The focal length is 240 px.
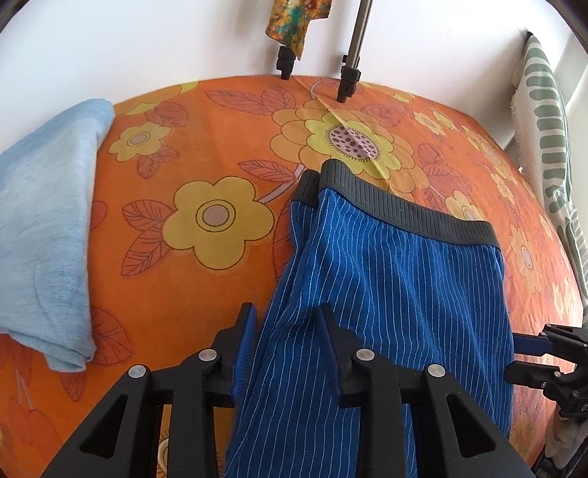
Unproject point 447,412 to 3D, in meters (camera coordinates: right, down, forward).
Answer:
(0.045, 0.050, 0.045)

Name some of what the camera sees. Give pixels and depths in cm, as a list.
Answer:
- ribbed elastic waistband (408,211): 16.4 cm
- blue striped pants (388,281): 13.3 cm

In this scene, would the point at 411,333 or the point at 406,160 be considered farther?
the point at 406,160

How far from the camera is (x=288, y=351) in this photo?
0.111m

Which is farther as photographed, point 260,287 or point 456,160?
point 456,160

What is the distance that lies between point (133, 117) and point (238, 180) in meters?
0.180

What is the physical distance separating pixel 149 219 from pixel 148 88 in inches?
9.15

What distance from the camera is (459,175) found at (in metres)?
0.254

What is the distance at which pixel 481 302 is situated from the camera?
0.135 meters

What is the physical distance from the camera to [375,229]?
15.1 centimetres

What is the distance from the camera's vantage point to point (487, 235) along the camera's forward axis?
16.1 cm

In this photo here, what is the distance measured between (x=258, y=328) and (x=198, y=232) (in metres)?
0.073

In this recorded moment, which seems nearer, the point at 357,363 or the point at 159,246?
the point at 357,363

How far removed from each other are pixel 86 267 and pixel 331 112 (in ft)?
0.923

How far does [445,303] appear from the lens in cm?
13.2

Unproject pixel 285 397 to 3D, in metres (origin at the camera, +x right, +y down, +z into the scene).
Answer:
(-0.004, 0.078, 0.099)

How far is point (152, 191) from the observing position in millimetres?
157

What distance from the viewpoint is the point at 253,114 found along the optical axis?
0.227 meters
